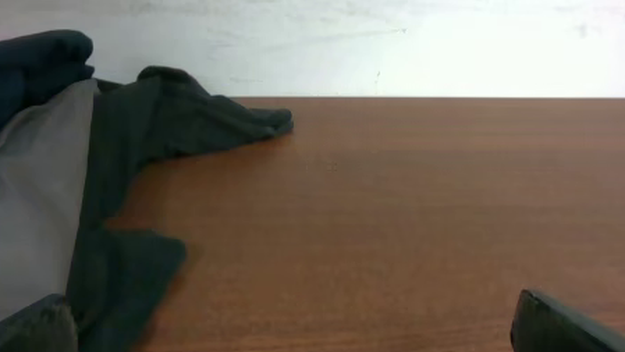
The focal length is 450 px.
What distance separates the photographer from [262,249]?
358 mm

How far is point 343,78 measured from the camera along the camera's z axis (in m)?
0.615

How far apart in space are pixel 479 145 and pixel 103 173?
0.396m

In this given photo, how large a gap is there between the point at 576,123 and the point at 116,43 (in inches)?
23.70

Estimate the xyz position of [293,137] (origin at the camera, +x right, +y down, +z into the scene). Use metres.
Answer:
(-0.023, -0.045, 0.519)

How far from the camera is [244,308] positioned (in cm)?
31.0

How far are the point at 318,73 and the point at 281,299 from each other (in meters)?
0.369

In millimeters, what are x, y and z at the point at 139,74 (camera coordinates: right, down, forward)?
(-212, -125, 543)

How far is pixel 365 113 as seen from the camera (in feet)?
1.900

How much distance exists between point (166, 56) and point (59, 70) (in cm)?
22.2

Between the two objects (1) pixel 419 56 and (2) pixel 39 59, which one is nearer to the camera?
(2) pixel 39 59

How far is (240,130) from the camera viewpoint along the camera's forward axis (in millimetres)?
483

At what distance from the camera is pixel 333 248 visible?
36.5cm

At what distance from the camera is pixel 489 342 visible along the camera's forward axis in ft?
0.971

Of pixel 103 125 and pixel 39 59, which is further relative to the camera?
pixel 103 125

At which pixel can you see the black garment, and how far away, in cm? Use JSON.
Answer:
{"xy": [187, 114], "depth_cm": 45.2}

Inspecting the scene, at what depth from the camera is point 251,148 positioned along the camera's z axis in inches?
19.39

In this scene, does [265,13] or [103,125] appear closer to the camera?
[103,125]
